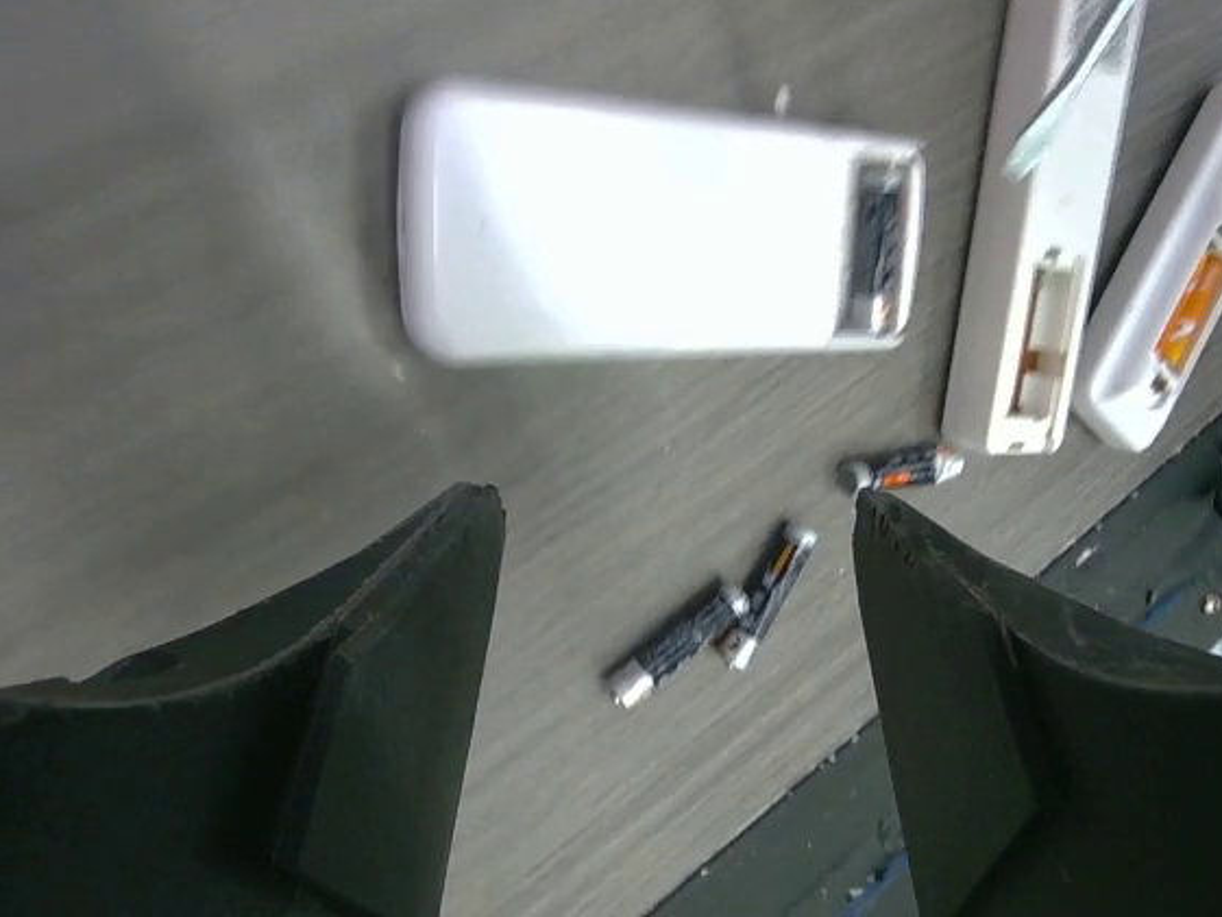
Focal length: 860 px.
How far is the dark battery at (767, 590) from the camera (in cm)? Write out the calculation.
Physical size ≈ 4.2 cm
Edges: (728, 663), (802, 527)
Size in the image = √((802 − 728)² + (663 − 527)²) = 155 px
Distance from the camera = focal length × physical size / size in the image = 860 × 4.2 / 155 = 23.3 cm
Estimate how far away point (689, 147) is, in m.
0.187
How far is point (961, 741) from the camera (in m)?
0.090
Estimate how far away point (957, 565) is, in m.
0.102
